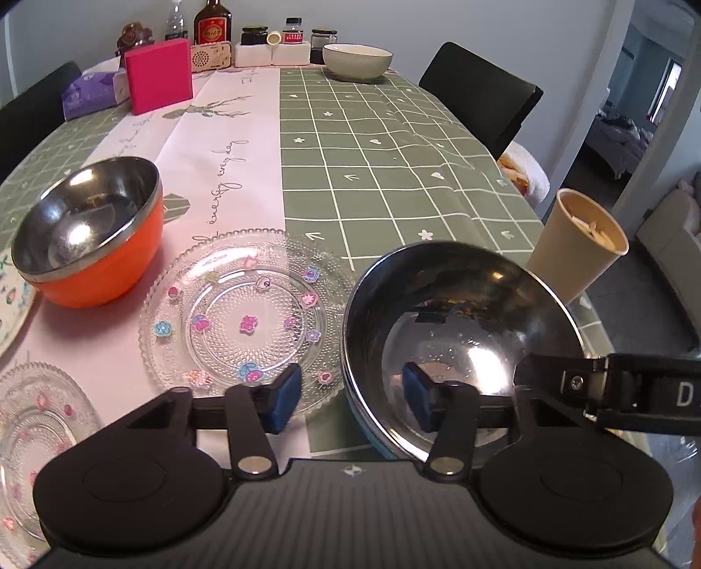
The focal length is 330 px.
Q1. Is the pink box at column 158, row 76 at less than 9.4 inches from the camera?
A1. no

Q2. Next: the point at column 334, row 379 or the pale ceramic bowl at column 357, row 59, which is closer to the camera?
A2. Closer: the point at column 334, row 379

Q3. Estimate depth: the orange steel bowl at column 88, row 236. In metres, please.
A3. About 0.184 metres from the camera.

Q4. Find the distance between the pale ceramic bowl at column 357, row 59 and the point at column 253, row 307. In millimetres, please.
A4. Roughly 560 millimetres in a straight line.

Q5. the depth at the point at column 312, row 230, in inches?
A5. Close to 10.5 inches.

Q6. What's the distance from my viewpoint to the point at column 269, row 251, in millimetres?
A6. Looks like 243 millimetres.

